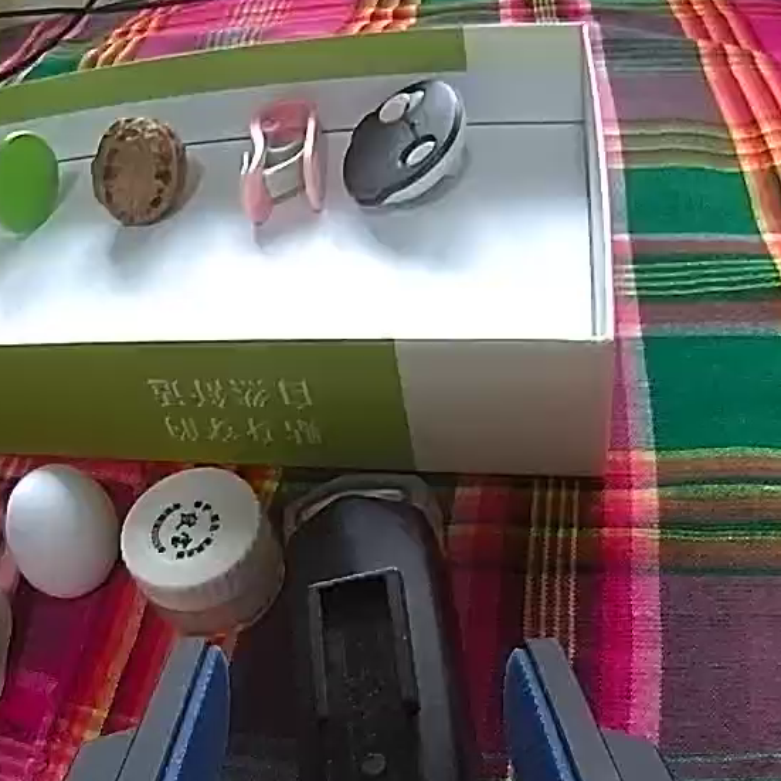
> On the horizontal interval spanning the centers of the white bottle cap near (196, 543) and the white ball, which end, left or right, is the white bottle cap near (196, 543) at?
Right
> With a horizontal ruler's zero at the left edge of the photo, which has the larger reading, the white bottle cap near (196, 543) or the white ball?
The white bottle cap
